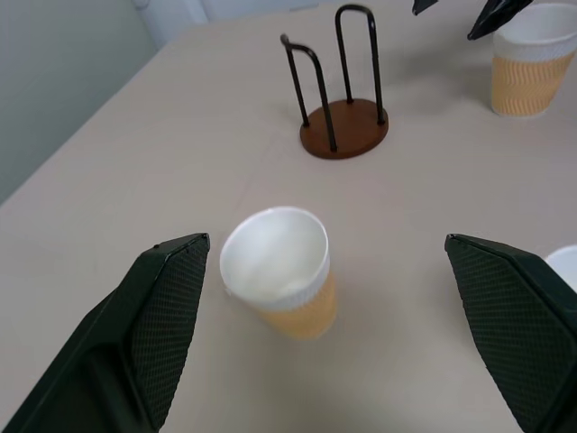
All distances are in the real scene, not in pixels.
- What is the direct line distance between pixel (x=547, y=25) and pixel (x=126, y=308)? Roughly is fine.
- 410 millimetres
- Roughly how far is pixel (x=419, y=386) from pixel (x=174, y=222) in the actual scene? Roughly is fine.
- 297 millimetres
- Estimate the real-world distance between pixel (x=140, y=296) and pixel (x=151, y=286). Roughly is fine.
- 3 millimetres
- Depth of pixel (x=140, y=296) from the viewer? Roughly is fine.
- 65 millimetres
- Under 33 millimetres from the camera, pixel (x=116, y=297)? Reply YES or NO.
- NO
